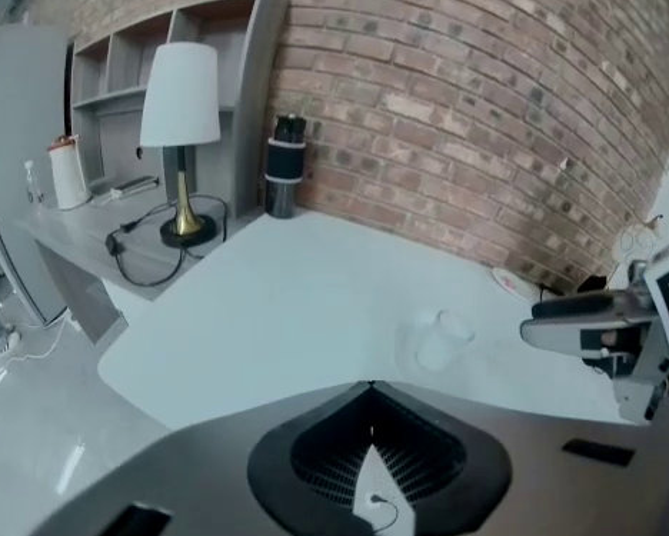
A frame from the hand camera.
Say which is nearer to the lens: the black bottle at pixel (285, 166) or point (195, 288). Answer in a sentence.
Comparing the black bottle at pixel (285, 166) and point (195, 288), the smaller distance from the camera belongs to point (195, 288).
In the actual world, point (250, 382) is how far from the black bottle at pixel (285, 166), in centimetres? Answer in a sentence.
Going straight from point (250, 382) to the black bottle at pixel (285, 166) covers 44.6 centimetres.
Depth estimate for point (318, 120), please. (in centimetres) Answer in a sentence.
From where the picture was taken, point (318, 120) is about 51.7 centimetres away.
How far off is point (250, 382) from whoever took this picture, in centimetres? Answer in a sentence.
Point (250, 382) sits 22.8 centimetres from the camera.
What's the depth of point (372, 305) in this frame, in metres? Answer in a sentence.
The camera is separated from point (372, 305) by 0.367 metres.
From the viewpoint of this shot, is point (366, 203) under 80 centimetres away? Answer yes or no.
yes
